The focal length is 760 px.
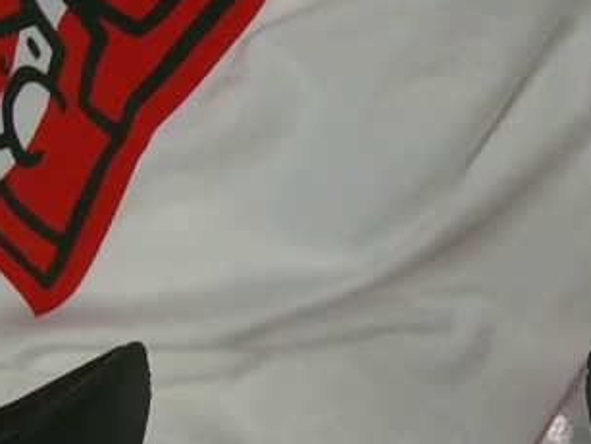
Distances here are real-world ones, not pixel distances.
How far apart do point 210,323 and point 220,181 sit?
2.33 inches

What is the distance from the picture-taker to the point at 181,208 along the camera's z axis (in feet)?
1.057

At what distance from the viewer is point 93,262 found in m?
0.341

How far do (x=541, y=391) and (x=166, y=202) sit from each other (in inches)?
6.67

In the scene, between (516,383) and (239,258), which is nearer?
(516,383)

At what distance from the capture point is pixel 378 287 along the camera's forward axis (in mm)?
290

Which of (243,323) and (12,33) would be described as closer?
(243,323)

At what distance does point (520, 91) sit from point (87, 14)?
0.582 feet

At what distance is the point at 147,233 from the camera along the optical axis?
0.330m

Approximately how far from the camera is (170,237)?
1.067 feet

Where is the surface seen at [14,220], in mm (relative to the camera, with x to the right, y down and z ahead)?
(-125, 0, 355)

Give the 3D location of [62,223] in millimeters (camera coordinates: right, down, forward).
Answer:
(-101, 1, 342)

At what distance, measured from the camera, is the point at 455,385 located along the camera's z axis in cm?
27.8

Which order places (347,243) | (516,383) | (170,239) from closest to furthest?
1. (516,383)
2. (347,243)
3. (170,239)

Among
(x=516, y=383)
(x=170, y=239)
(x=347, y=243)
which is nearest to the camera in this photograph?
(x=516, y=383)

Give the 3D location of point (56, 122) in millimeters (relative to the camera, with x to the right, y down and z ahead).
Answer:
(-101, -42, 338)

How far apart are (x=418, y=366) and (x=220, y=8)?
0.160m

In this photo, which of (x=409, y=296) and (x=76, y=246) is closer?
(x=409, y=296)

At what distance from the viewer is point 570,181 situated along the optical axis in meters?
0.259

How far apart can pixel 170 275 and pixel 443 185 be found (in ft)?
0.403

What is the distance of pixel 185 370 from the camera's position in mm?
325

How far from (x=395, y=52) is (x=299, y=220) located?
7.4 centimetres

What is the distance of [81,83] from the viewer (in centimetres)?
32.8
